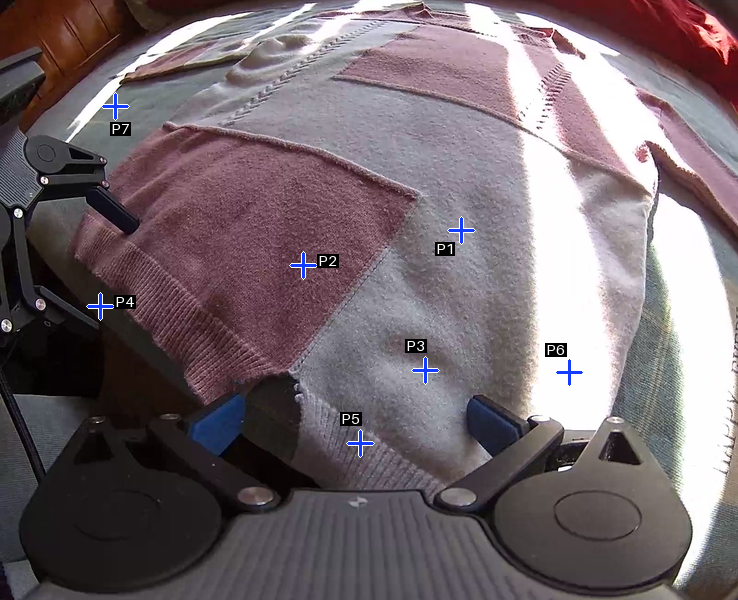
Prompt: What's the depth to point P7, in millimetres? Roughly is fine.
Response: 386 millimetres

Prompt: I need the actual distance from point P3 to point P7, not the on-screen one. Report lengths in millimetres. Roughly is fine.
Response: 623 millimetres

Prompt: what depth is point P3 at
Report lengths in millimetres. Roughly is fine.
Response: 155 millimetres

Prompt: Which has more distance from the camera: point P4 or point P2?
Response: Point P4

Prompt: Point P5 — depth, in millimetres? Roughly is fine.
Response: 147 millimetres

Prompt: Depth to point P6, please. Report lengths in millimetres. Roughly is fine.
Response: 141 millimetres

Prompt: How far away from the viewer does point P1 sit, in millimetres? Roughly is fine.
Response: 178 millimetres

